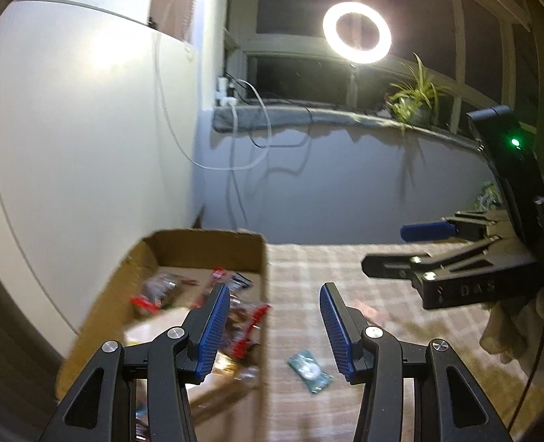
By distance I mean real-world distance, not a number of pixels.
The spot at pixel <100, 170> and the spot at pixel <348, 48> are 86.8 centimeters apart.
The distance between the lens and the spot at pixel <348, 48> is 64.7 centimeters.
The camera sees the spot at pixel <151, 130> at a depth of 37.8 centimeters.
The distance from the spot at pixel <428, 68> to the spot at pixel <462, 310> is 170.8 centimeters.
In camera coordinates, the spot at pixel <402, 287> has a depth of 29.5 centimeters.
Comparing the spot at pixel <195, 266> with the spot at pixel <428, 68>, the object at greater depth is the spot at pixel <428, 68>.
